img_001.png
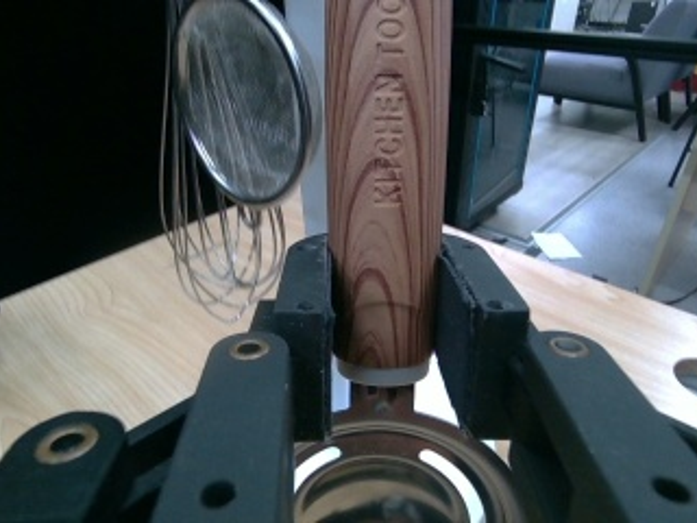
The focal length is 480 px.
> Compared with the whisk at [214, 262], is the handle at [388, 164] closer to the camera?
yes
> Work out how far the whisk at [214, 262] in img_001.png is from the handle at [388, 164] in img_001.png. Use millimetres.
478 millimetres
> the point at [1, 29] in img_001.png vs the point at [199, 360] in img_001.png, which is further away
the point at [1, 29] in img_001.png
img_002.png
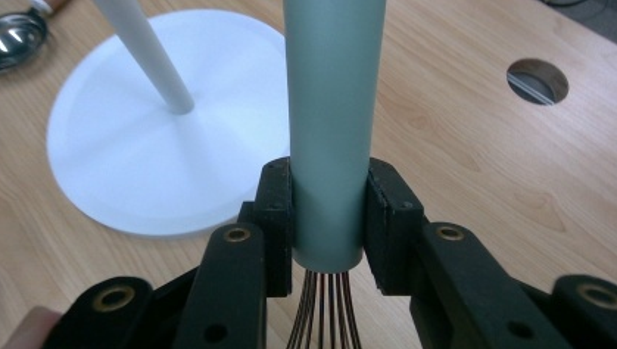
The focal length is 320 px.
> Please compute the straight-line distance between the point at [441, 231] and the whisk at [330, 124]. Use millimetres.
36 millimetres
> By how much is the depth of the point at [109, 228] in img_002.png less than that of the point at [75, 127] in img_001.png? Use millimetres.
789 millimetres
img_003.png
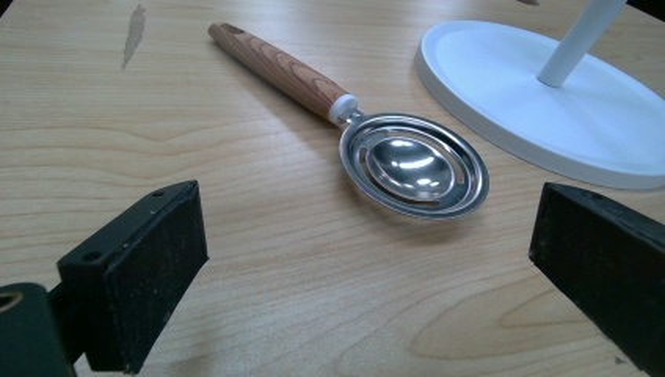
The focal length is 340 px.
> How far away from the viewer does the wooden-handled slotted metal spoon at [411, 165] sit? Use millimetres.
164 millimetres
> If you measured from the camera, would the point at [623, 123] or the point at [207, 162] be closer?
the point at [207, 162]
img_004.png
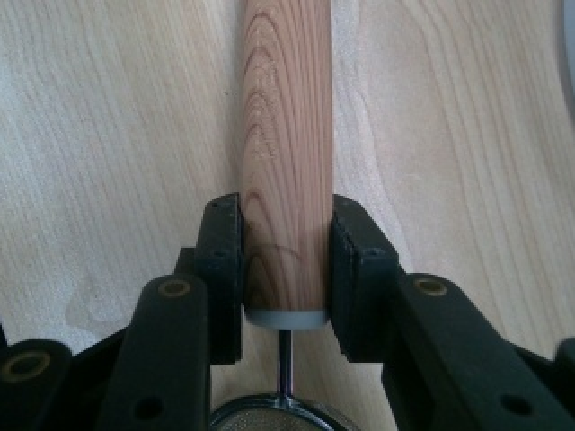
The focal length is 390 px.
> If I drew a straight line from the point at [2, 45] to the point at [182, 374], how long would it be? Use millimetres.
105 millimetres
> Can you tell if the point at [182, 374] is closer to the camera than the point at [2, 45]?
yes
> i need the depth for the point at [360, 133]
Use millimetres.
112 millimetres
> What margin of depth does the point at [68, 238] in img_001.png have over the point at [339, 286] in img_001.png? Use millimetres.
978 millimetres
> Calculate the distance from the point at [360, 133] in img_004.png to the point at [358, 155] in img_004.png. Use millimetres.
6 millimetres
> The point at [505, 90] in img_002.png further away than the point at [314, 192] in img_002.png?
yes
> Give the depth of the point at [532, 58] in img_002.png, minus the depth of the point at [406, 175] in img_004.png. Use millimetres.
166 millimetres
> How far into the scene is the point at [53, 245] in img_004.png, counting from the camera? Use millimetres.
104 millimetres
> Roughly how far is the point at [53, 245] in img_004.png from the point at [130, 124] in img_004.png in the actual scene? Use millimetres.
40 millimetres
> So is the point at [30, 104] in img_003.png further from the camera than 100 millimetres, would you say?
yes
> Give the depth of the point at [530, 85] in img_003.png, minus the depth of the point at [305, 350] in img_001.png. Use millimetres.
178 millimetres
